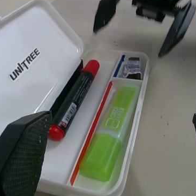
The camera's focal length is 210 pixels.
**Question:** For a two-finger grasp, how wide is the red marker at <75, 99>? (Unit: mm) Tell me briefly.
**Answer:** 17 millimetres

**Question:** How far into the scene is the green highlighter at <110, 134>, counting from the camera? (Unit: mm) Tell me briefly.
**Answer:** 194 millimetres.

